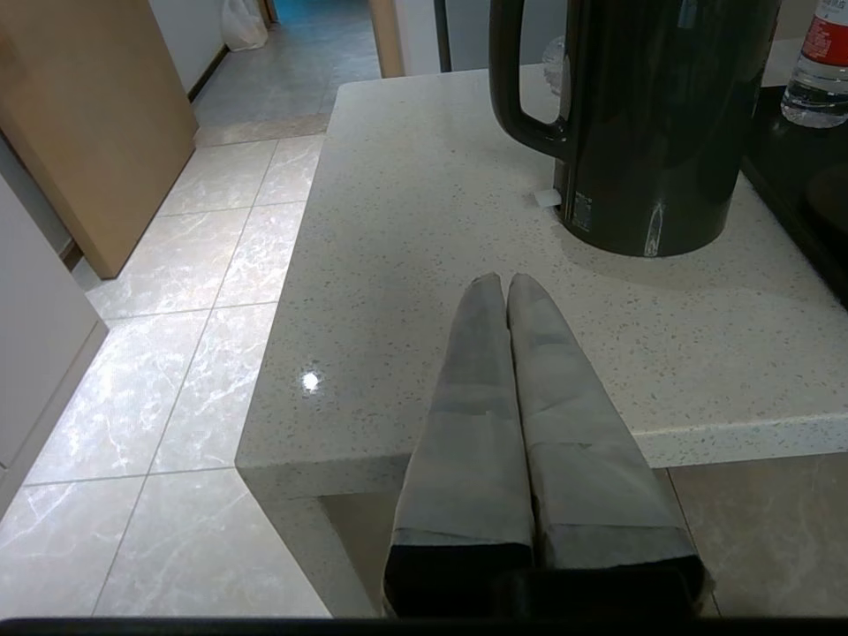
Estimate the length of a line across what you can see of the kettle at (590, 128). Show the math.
Real size ≈ 16.8 cm
Endpoints: (503, 128), (749, 128)
Size in the image = 749 - 503 = 246 px
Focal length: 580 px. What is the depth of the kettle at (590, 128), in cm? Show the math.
Depth = focal length × real size / size in the image = 580 × 16.8 / 246 = 39.6 cm
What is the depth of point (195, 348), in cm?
166.7
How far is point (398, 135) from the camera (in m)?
0.634
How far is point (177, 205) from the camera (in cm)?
234.0
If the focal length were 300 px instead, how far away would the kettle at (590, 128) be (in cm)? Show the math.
Depth = focal length × real size / size in the image = 300 × 16.8 / 246 = 20.5 cm
